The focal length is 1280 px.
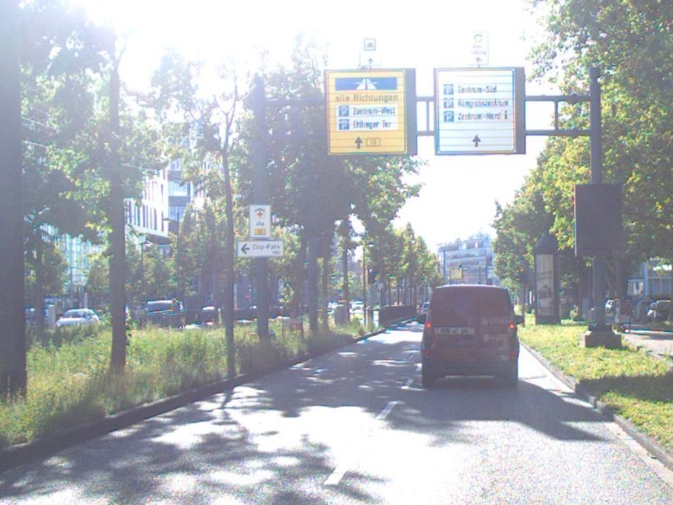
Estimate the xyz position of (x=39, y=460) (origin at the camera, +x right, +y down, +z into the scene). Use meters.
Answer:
(-2.82, 1.91, 12.72)

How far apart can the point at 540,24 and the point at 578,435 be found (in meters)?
34.0

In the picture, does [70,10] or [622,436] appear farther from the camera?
[70,10]

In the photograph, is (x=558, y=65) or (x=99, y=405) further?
(x=558, y=65)

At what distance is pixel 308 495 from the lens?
10196 mm

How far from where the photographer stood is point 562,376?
25646mm

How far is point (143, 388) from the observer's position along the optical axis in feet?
59.2

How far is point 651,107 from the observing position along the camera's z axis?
43229 millimetres

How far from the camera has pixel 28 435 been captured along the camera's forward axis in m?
13.2

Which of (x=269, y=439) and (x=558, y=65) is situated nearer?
(x=269, y=439)

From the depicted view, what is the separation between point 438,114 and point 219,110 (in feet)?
21.2

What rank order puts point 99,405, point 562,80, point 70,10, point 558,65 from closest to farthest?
point 99,405 < point 70,10 < point 558,65 < point 562,80

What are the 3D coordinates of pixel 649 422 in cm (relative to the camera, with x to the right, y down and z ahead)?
(361, 187, 1442)

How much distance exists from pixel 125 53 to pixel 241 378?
6.69m

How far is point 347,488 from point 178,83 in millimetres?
19537

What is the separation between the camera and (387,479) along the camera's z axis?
36.2ft

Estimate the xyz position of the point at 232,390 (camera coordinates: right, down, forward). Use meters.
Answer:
(-1.80, 2.30, 22.81)

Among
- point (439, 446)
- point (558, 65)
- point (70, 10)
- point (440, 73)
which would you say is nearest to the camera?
point (439, 446)

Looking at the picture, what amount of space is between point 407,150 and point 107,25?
53.0ft

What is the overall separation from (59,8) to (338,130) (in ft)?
52.1

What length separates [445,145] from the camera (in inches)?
1387

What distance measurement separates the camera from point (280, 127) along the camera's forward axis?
3874cm

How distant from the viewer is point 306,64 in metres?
40.4
